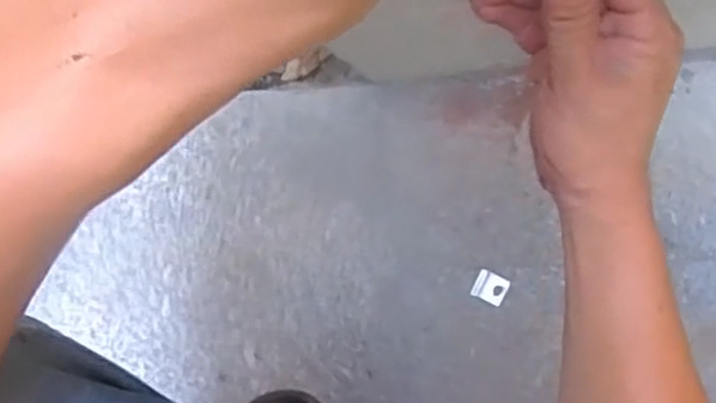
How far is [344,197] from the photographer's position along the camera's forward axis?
2.244ft

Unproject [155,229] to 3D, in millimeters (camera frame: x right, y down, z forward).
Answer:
(-185, 30, 738)

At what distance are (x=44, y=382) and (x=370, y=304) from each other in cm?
36.8

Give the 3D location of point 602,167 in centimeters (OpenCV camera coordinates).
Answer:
(11.7, -1.7, 33.7)

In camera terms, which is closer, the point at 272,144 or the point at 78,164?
the point at 78,164

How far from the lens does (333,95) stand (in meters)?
0.69

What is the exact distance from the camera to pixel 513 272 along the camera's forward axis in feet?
2.06

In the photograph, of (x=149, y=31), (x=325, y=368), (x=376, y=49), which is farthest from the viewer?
(x=325, y=368)

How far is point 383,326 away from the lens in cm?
66.4

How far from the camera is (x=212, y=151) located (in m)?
0.72

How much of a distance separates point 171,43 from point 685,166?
20.40 inches

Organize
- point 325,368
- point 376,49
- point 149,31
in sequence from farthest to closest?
point 325,368
point 376,49
point 149,31

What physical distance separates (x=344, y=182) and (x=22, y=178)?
502 mm

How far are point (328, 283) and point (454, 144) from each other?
0.17m

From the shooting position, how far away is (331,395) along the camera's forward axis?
67.6 centimetres

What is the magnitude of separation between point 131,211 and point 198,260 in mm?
81

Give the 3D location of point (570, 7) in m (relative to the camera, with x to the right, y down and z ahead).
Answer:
(0.096, -0.086, 0.328)

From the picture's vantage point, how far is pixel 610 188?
340 millimetres

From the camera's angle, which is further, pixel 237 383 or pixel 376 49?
pixel 237 383

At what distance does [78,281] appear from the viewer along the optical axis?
762mm

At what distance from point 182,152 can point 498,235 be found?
0.31 meters

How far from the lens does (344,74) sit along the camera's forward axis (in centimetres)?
73.8

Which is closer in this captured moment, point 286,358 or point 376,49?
point 376,49
